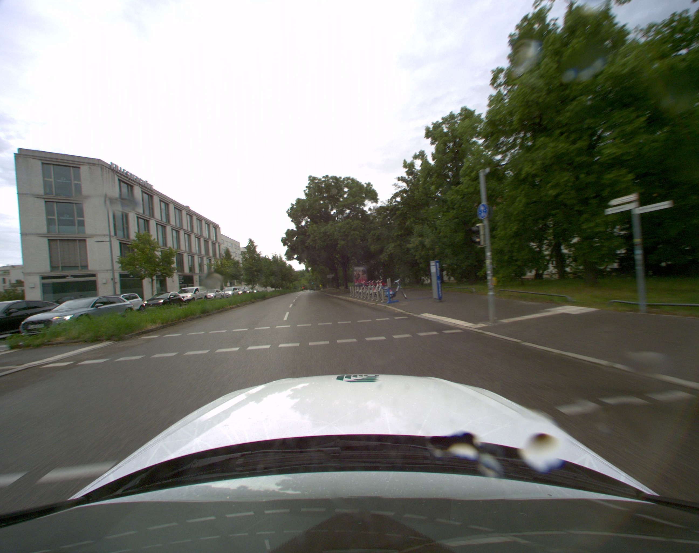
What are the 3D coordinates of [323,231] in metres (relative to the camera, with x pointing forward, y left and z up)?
(25.49, 3.00, 4.21)

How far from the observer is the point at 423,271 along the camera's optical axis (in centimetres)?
2250

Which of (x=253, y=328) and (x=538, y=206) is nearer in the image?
(x=253, y=328)

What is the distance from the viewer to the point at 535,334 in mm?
5702

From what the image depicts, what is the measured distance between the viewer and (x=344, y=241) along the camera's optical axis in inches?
966

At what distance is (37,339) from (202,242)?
52964 mm

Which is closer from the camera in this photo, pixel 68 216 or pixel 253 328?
pixel 253 328

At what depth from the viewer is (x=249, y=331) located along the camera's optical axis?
816 cm

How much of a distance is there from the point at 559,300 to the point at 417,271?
14074 mm

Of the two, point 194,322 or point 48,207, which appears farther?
point 48,207

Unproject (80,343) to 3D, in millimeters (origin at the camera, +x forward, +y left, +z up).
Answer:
(7725, 8080, -2006)

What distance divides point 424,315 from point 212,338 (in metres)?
6.77

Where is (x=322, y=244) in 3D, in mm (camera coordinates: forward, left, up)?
(25471, 3149, 2899)

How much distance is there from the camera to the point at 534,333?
5.79 m

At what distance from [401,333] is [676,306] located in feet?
22.1

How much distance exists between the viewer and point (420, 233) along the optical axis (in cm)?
1821

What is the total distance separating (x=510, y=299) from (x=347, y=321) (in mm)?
6823

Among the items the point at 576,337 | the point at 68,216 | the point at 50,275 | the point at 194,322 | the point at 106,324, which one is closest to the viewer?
the point at 576,337

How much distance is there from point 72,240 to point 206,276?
2776cm

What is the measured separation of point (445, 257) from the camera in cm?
1828

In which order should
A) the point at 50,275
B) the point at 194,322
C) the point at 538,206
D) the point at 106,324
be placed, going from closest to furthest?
the point at 106,324 < the point at 194,322 < the point at 538,206 < the point at 50,275

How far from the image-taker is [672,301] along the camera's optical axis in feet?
22.2

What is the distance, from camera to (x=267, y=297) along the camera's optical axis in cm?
3157
